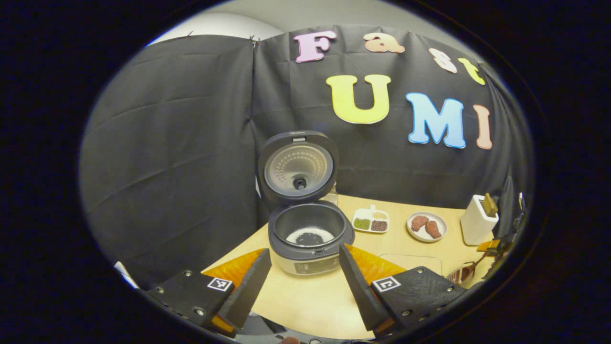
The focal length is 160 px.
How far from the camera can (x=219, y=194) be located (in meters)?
0.80

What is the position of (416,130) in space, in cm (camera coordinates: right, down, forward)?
(55.6, -26.5, 59.1)

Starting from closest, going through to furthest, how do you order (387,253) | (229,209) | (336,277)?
(336,277), (387,253), (229,209)

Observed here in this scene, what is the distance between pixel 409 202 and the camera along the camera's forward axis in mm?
715

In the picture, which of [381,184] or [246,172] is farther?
[246,172]

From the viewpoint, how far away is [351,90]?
66.1 cm

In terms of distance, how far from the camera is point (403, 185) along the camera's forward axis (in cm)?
70.9

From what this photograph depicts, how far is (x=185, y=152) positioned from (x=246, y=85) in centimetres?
62.6

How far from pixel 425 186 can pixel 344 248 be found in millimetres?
803

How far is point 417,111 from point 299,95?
670 mm

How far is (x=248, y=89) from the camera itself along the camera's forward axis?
0.82m

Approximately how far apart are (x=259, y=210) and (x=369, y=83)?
1.16 m

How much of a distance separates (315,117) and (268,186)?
55.5 cm

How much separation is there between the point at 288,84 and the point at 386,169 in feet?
2.66

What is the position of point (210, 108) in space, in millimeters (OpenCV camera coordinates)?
(-554, -444, 665)

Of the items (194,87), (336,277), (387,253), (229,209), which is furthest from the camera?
(229,209)

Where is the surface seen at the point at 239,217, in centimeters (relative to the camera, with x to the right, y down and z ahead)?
(-44.9, 30.6, 92.2)

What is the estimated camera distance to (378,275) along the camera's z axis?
0.08 m

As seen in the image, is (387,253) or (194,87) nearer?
(387,253)

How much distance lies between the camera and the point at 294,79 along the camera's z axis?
75.6cm

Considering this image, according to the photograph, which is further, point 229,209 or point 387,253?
point 229,209

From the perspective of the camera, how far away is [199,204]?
2.313ft

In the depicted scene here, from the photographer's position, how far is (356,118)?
0.71 meters
